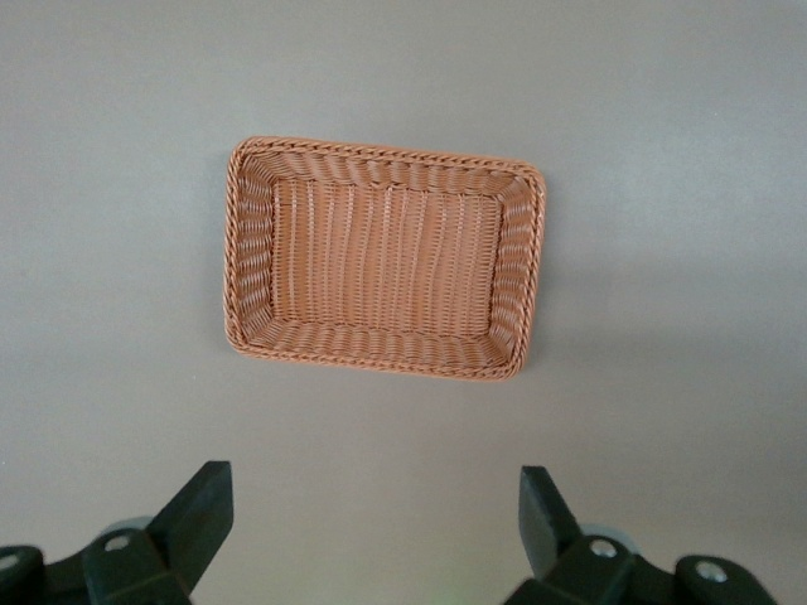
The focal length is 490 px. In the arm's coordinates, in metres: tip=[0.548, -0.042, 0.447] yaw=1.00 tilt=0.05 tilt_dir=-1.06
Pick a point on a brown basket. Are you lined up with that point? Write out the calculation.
Brown basket: at (376, 257)
Where the gripper would land: (407, 311)
Gap right in the image ≈ -0.037 m
Gap up in the image ≈ 0.067 m
Image right, in the arm's axes = (cos(yaw), sin(yaw)) = (cos(1.00), sin(1.00)) = (0.540, 0.841)
Image up, in the arm's axes = (-sin(yaw), cos(yaw)) = (-0.841, 0.540)
Move = gap right · image right + gap up · image up = -0.037 · (0.540, 0.841) + 0.067 · (-0.841, 0.540) = (-0.076, 0.005) m
Goal = tip + move = (0.548, -0.042) + (-0.076, 0.005) = (0.472, -0.037) m
Distance to move = √((-0.076)² + 0.005²) = 0.076 m
Lined up (within 0.02 m)? 0.076 ≥ 0.02, so no
